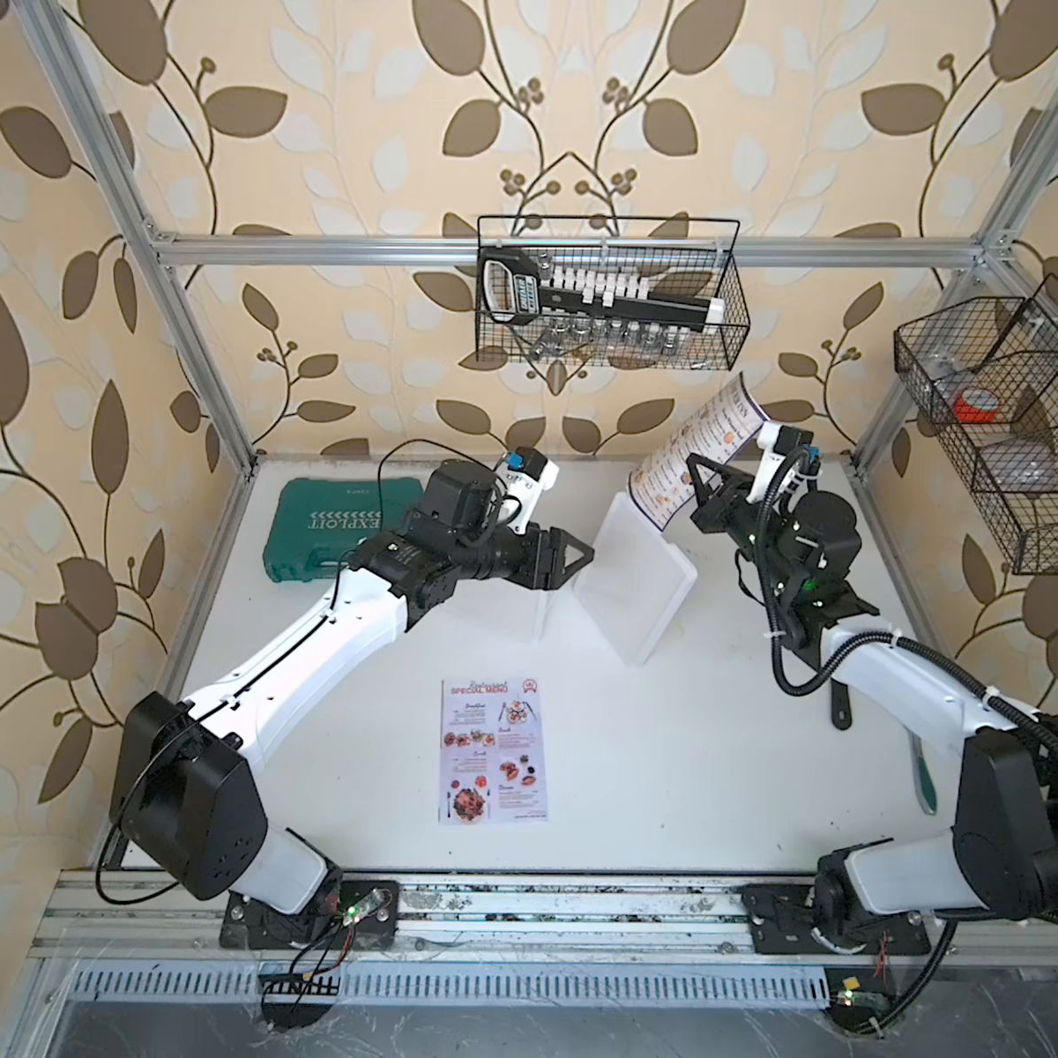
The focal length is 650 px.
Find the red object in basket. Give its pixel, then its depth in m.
(971, 405), 0.820 m
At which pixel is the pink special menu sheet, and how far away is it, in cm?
(491, 752), 88.1 cm
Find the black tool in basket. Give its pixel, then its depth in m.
(513, 290), 0.869 m
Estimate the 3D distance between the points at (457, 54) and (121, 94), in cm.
42.2
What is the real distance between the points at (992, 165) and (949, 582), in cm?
60.6
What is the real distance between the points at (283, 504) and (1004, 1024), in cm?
114.6
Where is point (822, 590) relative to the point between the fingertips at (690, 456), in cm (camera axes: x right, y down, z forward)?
10.0, 15.2, -12.9
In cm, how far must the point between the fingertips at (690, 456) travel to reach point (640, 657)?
30.8
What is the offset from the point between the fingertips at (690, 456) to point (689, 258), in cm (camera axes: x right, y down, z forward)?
3.2, -29.3, 12.2
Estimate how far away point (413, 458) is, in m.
1.235
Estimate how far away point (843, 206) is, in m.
0.892
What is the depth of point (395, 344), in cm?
106.9
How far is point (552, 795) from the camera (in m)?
0.846
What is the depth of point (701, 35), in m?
0.751
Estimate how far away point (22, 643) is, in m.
0.721
